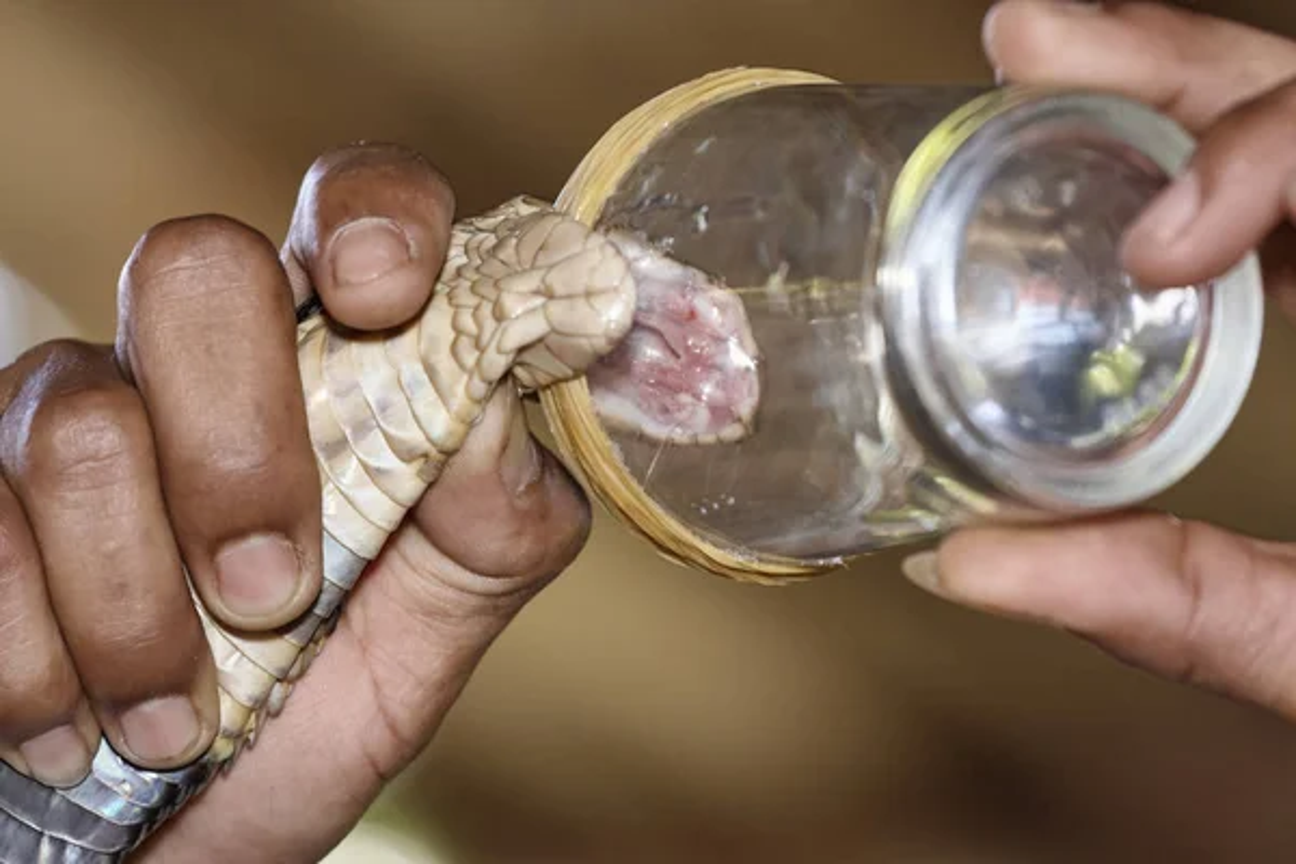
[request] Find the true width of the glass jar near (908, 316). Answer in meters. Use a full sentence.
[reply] The real-world width of the glass jar near (908, 316) is close to 0.054 metres.
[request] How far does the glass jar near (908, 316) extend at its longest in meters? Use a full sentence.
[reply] The physical length of the glass jar near (908, 316) comes to roughly 0.086 metres.
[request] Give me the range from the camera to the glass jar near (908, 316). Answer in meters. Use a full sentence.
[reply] From the viewpoint of this photo, the glass jar near (908, 316) is 0.270 metres away.
